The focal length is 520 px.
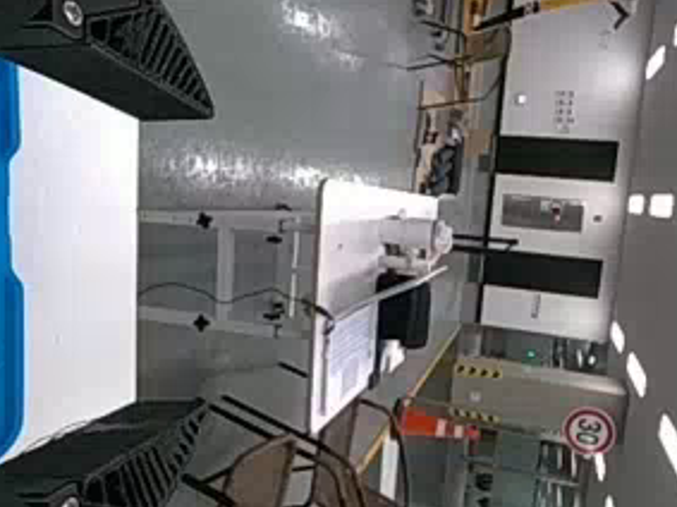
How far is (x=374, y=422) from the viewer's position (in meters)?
4.97

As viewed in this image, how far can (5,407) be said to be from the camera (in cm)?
36.8

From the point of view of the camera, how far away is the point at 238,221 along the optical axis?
136.0cm

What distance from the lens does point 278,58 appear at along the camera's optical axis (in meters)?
2.32

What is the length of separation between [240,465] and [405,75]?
338.2 cm

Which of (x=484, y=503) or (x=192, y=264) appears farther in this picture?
(x=484, y=503)

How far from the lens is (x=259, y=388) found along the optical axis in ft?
7.98

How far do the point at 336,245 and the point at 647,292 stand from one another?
23.150ft

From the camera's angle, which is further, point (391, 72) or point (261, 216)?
point (391, 72)

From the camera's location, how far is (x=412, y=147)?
4.52 metres

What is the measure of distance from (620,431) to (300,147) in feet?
23.30

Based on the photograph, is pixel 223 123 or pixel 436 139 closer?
pixel 223 123

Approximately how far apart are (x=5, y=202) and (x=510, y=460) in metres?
11.04

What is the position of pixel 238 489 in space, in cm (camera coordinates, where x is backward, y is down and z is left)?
(-146.2, 65.5, 27.5)

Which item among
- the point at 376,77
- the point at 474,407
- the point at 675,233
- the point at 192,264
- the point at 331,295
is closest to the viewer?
the point at 331,295

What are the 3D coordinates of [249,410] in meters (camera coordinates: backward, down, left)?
(-2.116, 0.629, 0.348)

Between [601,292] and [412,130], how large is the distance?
6673 millimetres

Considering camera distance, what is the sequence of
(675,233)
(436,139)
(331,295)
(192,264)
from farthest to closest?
1. (675,233)
2. (436,139)
3. (192,264)
4. (331,295)

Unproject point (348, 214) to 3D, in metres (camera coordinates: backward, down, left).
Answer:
(-1.296, -0.098, -0.027)

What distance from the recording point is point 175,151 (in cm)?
178.7

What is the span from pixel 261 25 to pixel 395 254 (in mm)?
1214

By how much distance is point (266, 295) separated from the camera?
2396 millimetres

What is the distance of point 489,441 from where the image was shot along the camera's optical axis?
10.18 meters
